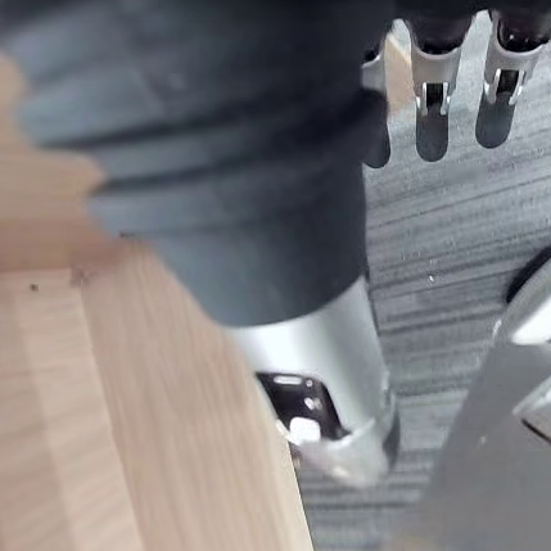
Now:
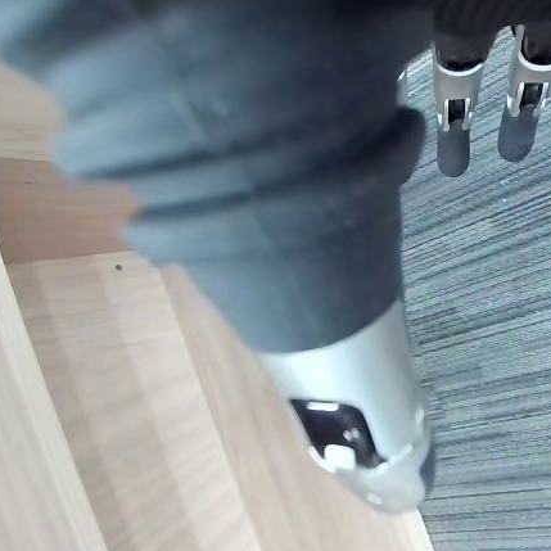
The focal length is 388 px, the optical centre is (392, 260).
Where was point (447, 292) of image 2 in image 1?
hidden
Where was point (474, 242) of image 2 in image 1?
[400, 313]
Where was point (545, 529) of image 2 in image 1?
out of view
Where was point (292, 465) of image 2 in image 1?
[193, 510]
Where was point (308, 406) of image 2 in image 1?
on the gripper
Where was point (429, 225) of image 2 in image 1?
hidden
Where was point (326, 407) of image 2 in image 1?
on the gripper
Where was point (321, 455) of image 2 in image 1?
on the gripper
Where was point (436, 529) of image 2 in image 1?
out of view
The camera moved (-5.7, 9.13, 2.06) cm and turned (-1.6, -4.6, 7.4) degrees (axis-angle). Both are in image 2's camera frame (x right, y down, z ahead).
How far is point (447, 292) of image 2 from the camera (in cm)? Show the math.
In image 1: hidden, so can't triangulate
Estimated depth ≈ 63.4 cm
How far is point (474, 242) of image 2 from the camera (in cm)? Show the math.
In image 1: (400, 313)
Lens distortion: small
Without the rotation = (400, 313) rotated by (1.6, 4.6, -7.4) degrees = (437, 299)
Disparity in y = 299 − 242 = 57 px
Pixels from centre = 299 − 260 = 39 px
Depth = (focal length × move down − pixels from centre × move ahead) ÷ disparity = (388 × 9.13 − 39 × 2.06) ÷ 57 = (3542.44 − 80.34) ÷ 57 = 3462.1 ÷ 57 = 60.7 cm
